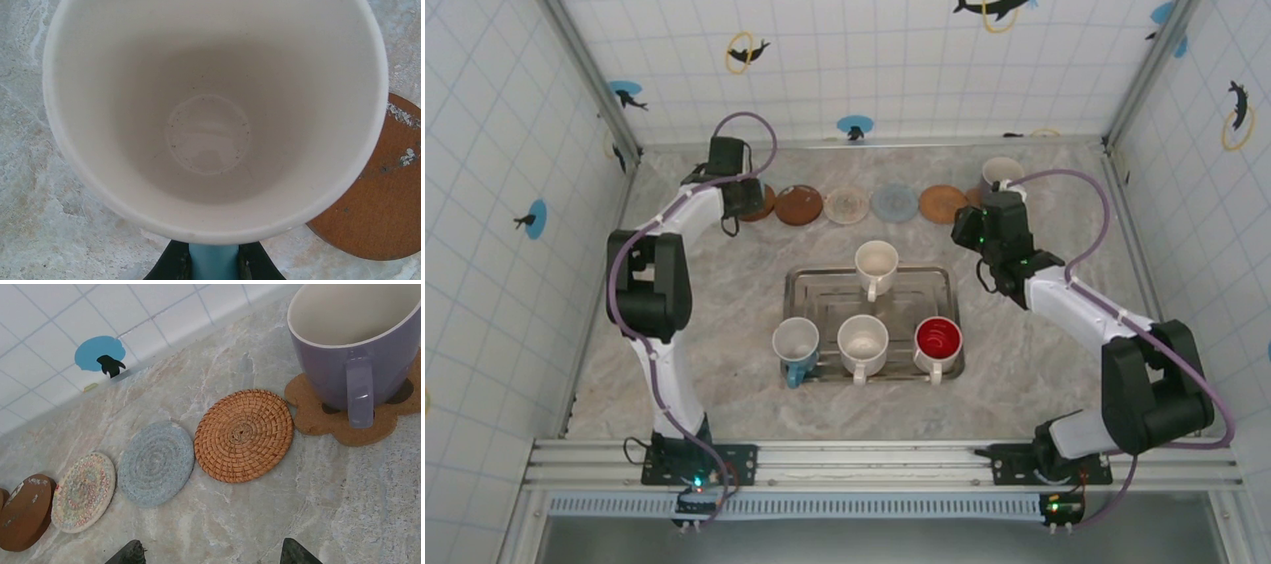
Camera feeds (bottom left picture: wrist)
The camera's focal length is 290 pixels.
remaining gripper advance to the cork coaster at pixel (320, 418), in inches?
7.0 in
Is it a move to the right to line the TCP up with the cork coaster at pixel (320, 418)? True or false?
true
